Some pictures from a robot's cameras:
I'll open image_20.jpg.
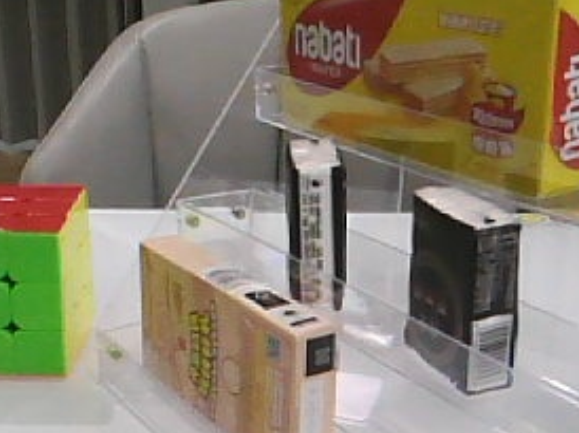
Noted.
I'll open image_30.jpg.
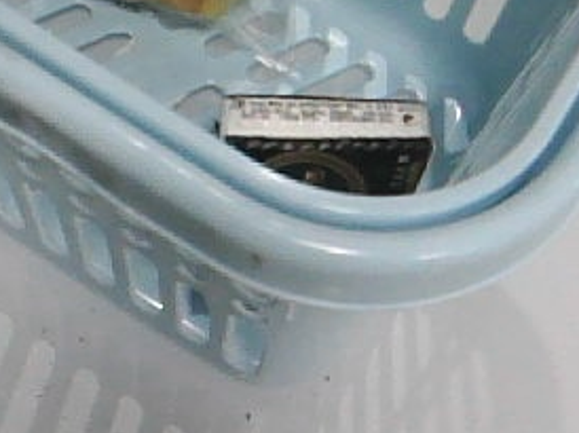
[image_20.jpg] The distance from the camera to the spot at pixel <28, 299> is fifty-eight centimetres.
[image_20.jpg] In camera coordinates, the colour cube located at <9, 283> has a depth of fifty-seven centimetres.
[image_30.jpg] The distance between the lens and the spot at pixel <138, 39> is forty-three centimetres.
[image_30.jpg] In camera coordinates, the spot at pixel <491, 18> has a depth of forty-one centimetres.
